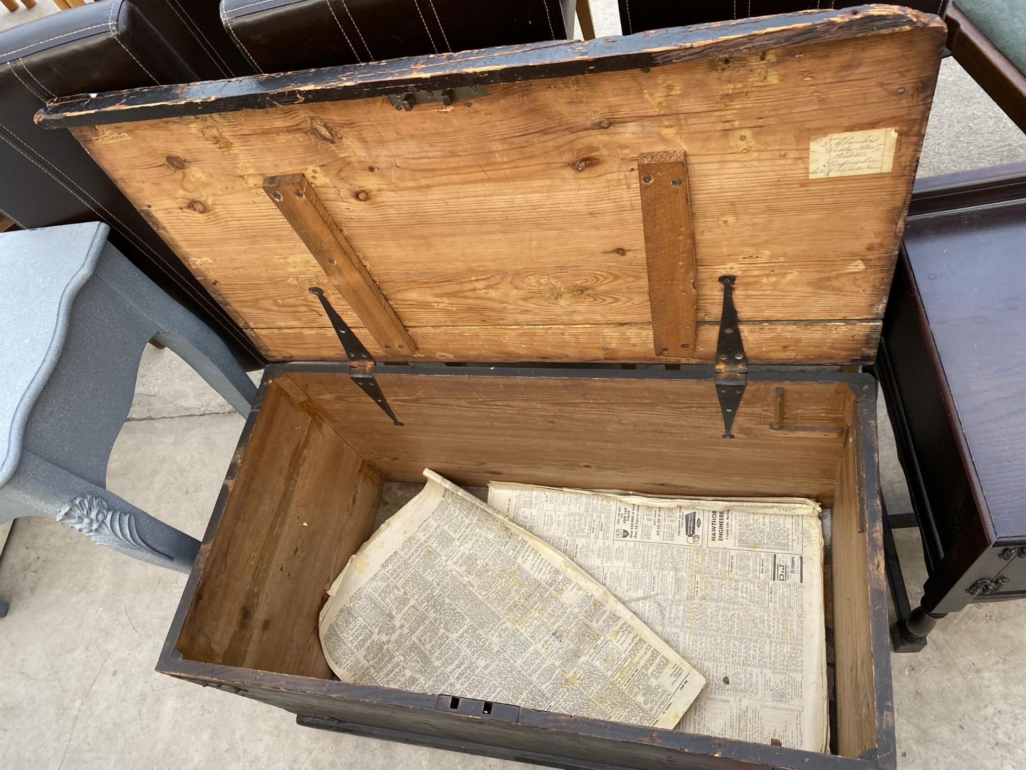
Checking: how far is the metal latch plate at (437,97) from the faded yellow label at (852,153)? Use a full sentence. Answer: A straight line from the metal latch plate at (437,97) to the faded yellow label at (852,153) would be 426 mm long.
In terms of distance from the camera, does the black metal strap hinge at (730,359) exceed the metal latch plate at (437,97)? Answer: yes
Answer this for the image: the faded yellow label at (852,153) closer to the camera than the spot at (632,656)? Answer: yes
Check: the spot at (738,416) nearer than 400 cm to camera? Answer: yes
